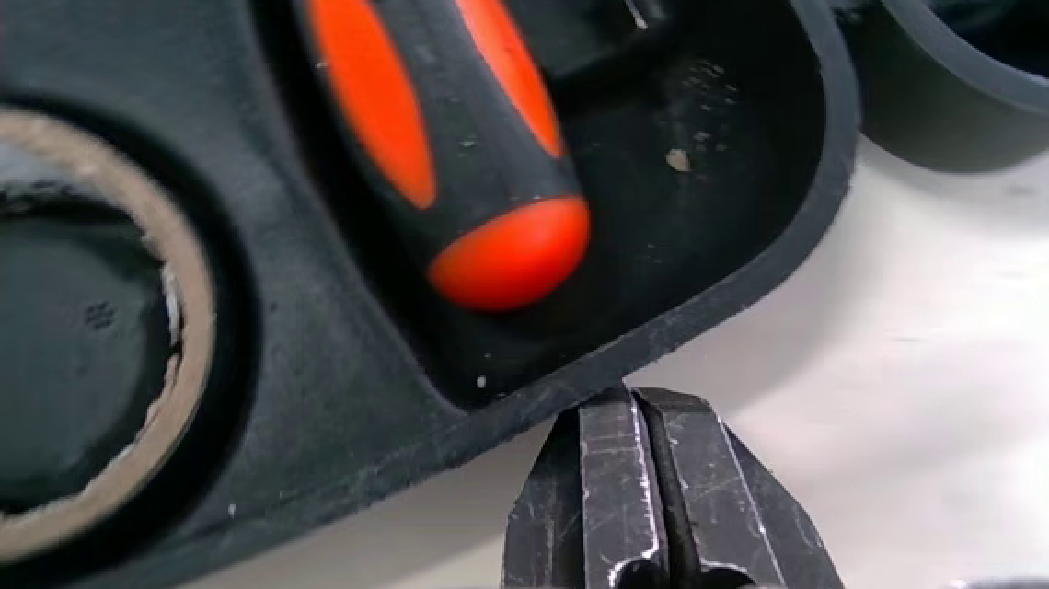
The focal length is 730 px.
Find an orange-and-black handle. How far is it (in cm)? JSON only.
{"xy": [444, 111], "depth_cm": 8.6}
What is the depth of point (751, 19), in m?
0.10
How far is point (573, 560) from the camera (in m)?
0.07
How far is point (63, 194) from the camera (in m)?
0.09
